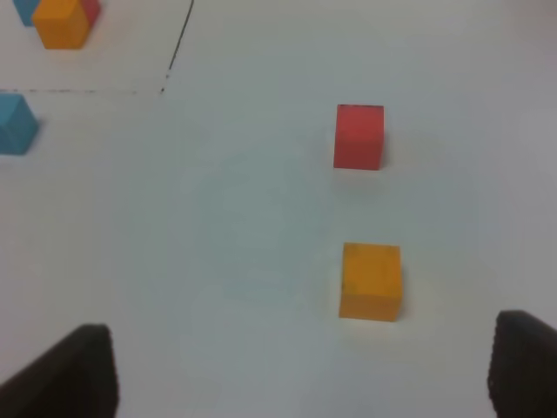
**A horizontal line sweeps up the photo from the bottom edge. Which of the blue block at (18, 122) or the orange block at (372, 272) does it touch first?**
the orange block

**Would the blue block at (18, 122) survive a crop that discards everything to the left of the gripper?**
no

**The blue block at (18, 122) would linger in the frame longest under a pan in which direction, right or left?**
left

**If someone slid the orange block at (372, 272) farther out on the gripper's same side, would it move left or right as seen by the camera?**
right

